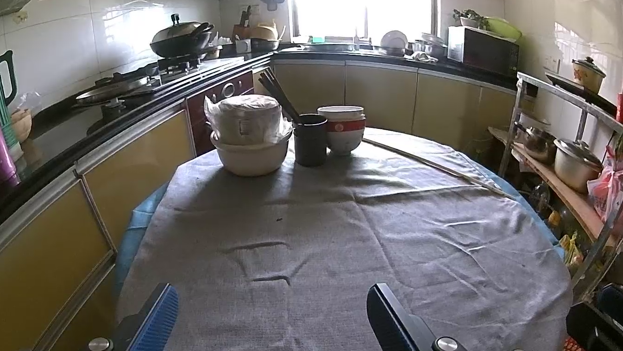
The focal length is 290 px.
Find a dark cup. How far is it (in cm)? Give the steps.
Position in the image: (311, 138)
Opposite edges: (294, 140), (326, 140)
Size in pixels = 326 - 294 = 32 px
Actual size ~ 7.1 cm
Distance from the camera = focal length * actual size / size in pixels = 290 * 7.1 / 32 = 64.3 cm
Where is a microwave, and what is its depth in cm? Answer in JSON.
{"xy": [475, 48], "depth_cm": 121.0}
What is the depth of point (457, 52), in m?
1.332
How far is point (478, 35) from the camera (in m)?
1.152
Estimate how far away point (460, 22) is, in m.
1.291
